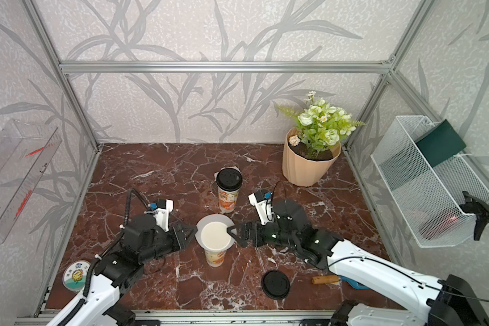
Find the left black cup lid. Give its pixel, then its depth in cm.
(228, 179), 88.1 cm
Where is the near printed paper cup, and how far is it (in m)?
(228, 199), 0.920 m
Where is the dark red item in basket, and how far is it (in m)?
(444, 221), 0.628 m
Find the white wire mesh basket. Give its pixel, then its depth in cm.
(438, 192), 64.5 cm
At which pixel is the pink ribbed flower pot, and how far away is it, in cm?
(300, 168), 98.1 cm
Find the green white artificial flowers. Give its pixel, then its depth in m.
(321, 125), 0.853 m
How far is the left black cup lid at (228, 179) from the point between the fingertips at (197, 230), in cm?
20.4
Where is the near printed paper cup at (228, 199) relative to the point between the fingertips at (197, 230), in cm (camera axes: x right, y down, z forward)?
9.9, -7.1, 15.1
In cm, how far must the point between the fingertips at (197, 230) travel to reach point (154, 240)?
14.7
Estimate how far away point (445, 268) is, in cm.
77.3
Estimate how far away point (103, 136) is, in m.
1.237
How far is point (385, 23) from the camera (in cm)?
86.5
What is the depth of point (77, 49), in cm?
93.1
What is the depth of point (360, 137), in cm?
118.9
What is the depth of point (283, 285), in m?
0.824
